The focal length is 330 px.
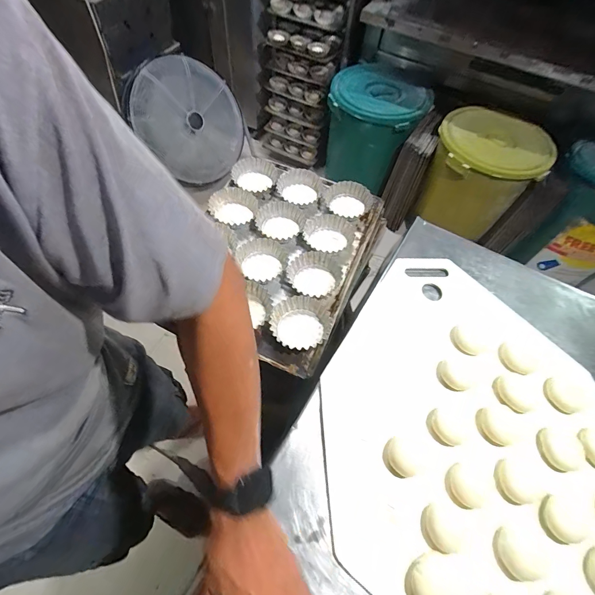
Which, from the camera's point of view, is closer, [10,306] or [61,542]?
[10,306]

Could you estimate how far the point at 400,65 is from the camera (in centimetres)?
146.3

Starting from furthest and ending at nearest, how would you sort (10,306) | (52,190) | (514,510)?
(514,510) > (10,306) > (52,190)

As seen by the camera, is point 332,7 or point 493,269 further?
point 332,7

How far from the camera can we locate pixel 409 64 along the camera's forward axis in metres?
1.435

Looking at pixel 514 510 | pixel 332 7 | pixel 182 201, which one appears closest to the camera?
pixel 182 201

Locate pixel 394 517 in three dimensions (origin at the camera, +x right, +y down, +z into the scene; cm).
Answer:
(11.0, 24.8, 36.7)

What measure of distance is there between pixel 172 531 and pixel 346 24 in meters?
1.797

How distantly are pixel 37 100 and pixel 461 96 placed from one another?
183.4cm

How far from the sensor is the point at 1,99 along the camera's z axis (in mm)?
136

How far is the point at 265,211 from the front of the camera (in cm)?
65.4

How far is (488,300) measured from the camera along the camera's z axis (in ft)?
1.740

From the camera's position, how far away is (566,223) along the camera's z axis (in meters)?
1.302

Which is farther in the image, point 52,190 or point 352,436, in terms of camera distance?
point 352,436

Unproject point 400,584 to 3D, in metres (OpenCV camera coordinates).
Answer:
(0.106, 0.297, 0.336)

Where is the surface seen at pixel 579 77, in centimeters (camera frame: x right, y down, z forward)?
(99.1, -77.1, 114.2)

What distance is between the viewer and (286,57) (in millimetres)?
1398

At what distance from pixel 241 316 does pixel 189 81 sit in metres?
1.434

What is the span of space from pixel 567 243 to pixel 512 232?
7.98 inches

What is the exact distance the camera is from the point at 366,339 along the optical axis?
1.629 ft

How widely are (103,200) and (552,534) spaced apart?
544mm

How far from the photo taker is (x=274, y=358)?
51.0cm

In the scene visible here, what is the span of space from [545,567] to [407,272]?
0.398 meters
